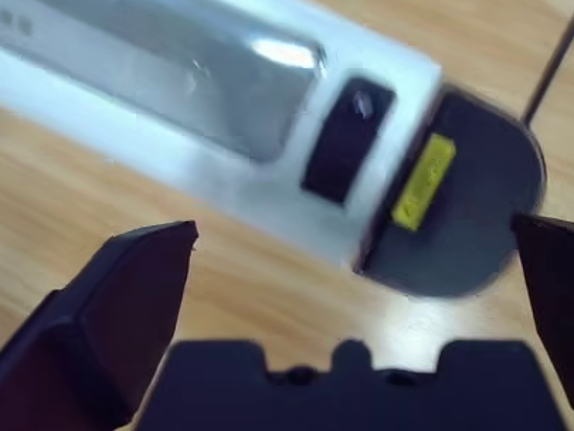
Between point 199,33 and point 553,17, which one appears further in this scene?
point 553,17

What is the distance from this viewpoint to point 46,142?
42.2 cm

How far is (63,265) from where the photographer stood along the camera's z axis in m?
0.42

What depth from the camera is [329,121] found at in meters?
0.15

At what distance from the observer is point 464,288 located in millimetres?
193

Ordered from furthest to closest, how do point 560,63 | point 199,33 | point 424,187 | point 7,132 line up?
point 7,132 > point 560,63 > point 424,187 > point 199,33

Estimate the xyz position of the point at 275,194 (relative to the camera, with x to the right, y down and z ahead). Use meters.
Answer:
(-0.004, -0.008, 0.166)

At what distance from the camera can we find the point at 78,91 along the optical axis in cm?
17.8

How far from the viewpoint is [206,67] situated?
0.16m

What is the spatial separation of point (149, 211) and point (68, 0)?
247mm

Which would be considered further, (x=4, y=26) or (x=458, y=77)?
(x=458, y=77)

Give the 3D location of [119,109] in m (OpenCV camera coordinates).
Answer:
(-0.063, -0.040, 0.175)

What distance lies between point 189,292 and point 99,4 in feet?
0.88

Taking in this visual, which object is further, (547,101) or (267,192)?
(547,101)

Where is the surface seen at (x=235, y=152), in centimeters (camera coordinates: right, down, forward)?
(-1.9, -2.3, 16.5)

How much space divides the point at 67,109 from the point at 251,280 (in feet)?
0.75

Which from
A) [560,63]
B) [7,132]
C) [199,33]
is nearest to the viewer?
[199,33]

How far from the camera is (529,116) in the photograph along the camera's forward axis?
13.40 inches

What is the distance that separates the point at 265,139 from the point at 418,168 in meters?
0.08

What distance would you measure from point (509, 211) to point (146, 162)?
0.17m

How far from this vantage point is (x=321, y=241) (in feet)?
0.57

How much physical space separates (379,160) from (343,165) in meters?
0.01

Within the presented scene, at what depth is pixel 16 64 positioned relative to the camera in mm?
184
